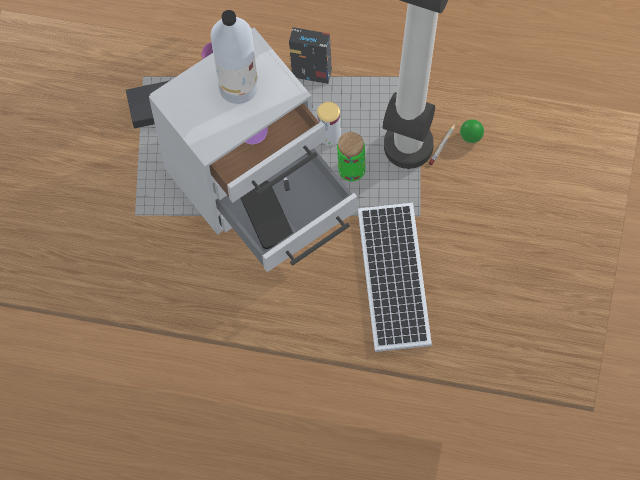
[request] What's the spatial distance between the bottle located at (234,58) and the box located at (310,55)?
[reply] roughly 0.53 m
[request] Taking depth into account, what's the distance between the spot at (305,187) and the keyboard located at (394,277)?
[reply] roughly 0.29 m
[request] Depth estimate for the bottle located at (234,58), please.
[reply] roughly 4.67 m
[request] From the camera, how far is the spot at (165,163)?
[reply] roughly 5.16 m
[request] So how far is the ball located at (472,131) from the spot at (377,346)?
[reply] roughly 0.57 m
[request] For this image, determine the depth of the ball located at (472,131).
[reply] roughly 5.16 m
[request] Depth reading at the box located at (310,55)?
[reply] roughly 5.17 m
